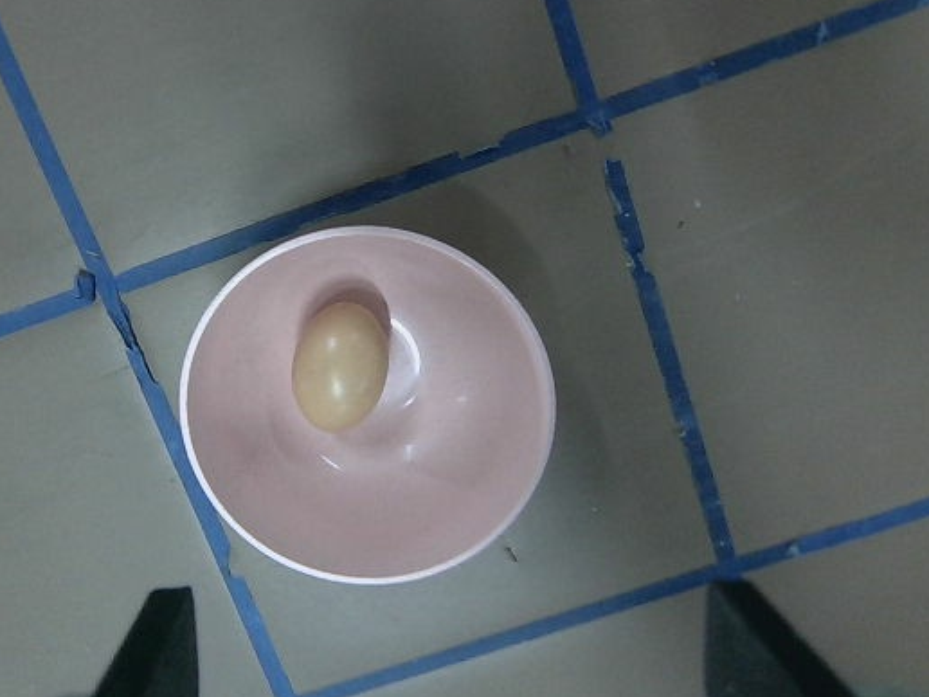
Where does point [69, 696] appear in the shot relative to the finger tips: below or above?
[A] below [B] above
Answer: A
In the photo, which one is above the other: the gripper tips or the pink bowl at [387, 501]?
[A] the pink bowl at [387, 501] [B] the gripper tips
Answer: A
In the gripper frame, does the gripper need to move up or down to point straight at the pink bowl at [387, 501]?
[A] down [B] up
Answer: A
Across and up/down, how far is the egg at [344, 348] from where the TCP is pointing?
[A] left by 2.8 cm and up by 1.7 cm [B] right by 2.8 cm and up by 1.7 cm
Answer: A
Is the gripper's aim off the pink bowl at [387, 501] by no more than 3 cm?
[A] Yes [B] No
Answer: B
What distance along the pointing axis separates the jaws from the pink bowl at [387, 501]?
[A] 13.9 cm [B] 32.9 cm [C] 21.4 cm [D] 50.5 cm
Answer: C
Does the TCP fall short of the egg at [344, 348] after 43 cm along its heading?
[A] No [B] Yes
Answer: A
